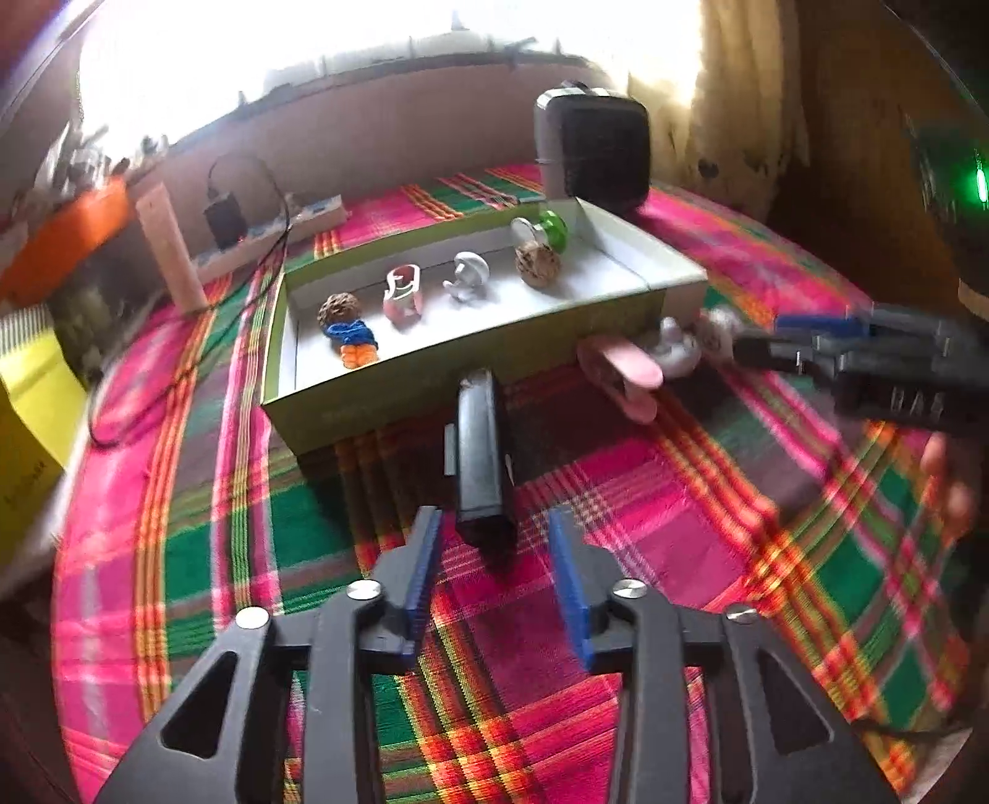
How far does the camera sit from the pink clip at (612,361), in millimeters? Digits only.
158

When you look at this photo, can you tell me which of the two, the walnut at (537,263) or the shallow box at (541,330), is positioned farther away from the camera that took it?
walnut

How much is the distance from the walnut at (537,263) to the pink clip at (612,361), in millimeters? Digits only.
103

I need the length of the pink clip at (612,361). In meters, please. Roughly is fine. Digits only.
0.04

